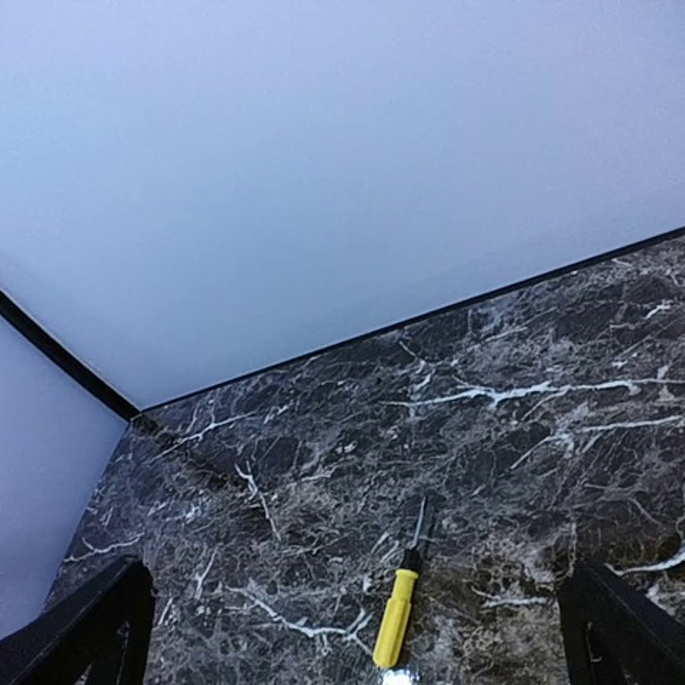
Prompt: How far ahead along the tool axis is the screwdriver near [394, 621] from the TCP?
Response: 14.7 centimetres

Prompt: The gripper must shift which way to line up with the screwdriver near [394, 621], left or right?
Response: right

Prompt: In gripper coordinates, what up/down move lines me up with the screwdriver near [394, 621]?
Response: down: 24.8 centimetres

